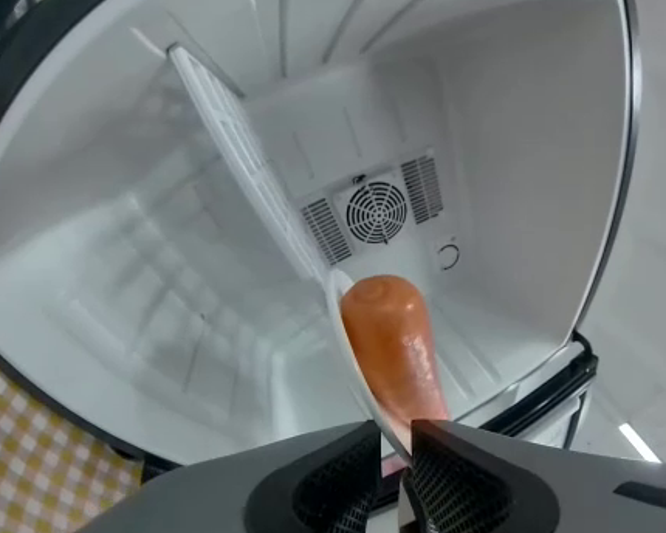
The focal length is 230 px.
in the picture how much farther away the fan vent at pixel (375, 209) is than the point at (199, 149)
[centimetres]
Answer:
Approximately 5.9 centimeters
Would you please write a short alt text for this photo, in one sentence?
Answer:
A gripper reaches into a white, fridge-like compartment with a smooth orange object near its jaws.
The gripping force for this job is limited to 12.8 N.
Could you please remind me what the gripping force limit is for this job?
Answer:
12.8 N
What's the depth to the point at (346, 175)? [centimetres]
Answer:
Approximately 27.9 centimeters
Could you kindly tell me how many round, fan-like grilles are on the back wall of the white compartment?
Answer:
Just one
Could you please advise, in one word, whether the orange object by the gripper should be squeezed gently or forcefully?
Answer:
Gently
